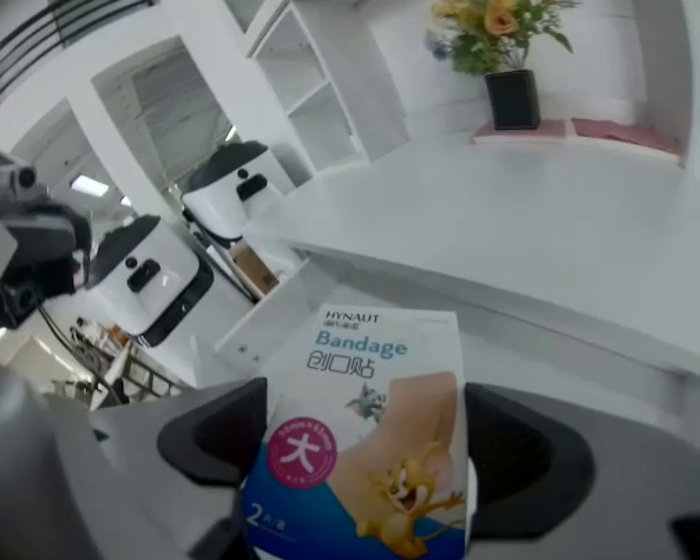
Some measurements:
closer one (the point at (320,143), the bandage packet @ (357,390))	The bandage packet @ (357,390).
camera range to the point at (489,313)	0.232m.
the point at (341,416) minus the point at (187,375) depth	-0.851m.
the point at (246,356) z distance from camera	0.321m.
